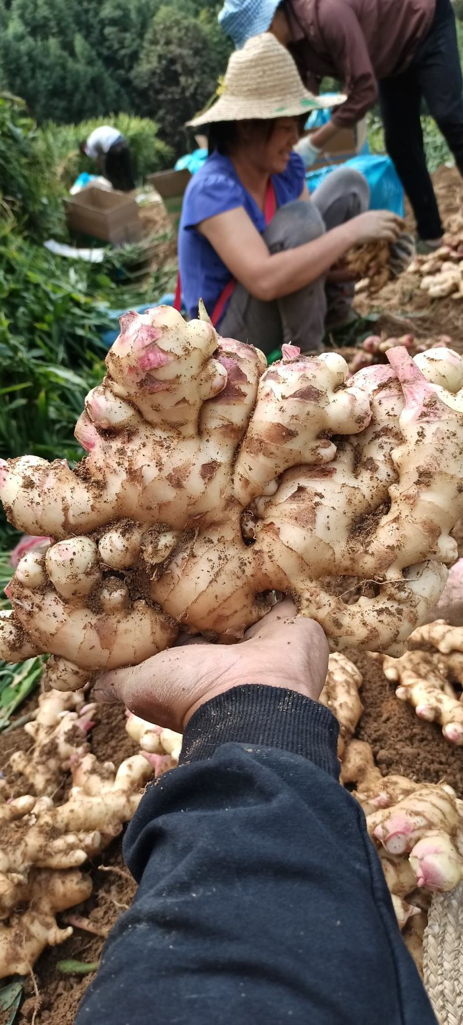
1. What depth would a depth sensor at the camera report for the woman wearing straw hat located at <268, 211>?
About 233 centimetres
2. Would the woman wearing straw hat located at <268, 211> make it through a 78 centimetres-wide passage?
Yes
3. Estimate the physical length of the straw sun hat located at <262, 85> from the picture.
About 39 centimetres
